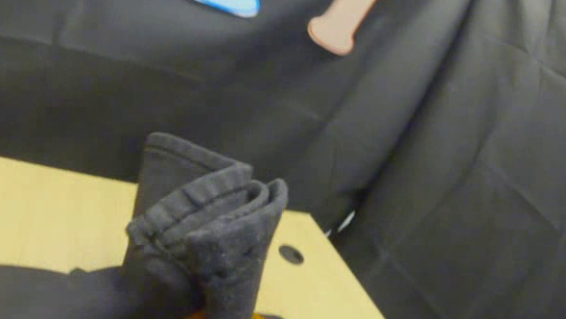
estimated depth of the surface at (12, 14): 31.6 centimeters
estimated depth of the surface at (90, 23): 39.7 centimeters
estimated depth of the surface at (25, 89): 39.5 centimeters
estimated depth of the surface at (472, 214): 73.5 centimeters
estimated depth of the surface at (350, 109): 69.3 centimeters
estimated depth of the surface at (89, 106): 46.8 centimeters
